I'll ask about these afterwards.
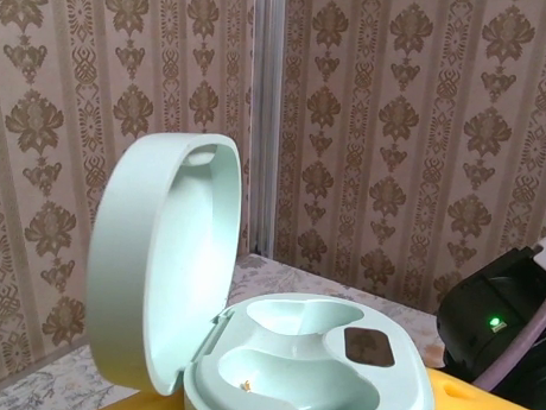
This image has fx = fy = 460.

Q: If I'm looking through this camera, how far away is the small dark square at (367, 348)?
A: Looks like 3.1 inches.
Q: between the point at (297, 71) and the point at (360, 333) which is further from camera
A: The more distant is the point at (297, 71).
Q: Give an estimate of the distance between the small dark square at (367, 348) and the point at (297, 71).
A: Just about 31.8 inches.
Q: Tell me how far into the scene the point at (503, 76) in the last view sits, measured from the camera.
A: It's roughly 25.5 inches from the lens.
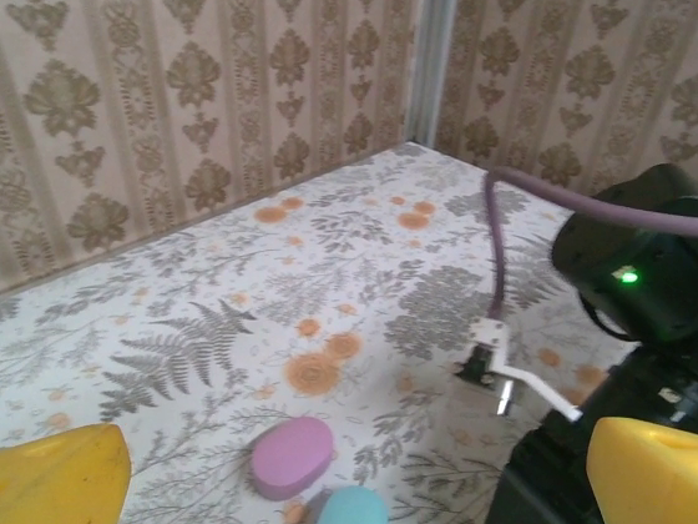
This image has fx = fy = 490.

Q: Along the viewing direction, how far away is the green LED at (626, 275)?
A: 8.4 inches or so.
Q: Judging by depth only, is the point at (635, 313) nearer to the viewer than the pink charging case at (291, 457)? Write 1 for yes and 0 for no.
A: 1
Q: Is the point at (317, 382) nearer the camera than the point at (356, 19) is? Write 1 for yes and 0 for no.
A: 1
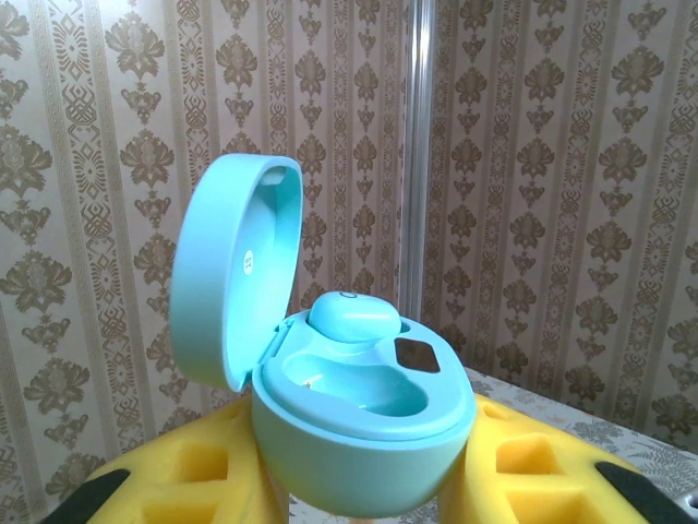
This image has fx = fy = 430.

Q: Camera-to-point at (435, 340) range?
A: Estimated at 3.7 inches.
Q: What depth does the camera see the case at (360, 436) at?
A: Depth: 2.3 inches.
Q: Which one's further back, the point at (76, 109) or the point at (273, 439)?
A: Probably the point at (76, 109).
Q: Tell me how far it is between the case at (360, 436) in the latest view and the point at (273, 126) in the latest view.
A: Best guess: 26.9 inches.
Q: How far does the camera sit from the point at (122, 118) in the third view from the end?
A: Maybe 25.8 inches.
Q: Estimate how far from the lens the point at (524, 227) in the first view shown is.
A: Around 26.6 inches.
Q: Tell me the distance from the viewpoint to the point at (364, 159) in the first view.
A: 31.8 inches from the camera.
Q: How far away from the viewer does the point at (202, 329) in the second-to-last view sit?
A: Roughly 17.5 inches from the viewpoint.
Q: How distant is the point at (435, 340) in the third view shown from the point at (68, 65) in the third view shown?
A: Just about 22.1 inches.
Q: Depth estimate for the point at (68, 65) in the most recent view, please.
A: Roughly 18.6 inches from the viewpoint.
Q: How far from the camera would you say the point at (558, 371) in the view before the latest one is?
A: Around 16.7 inches.
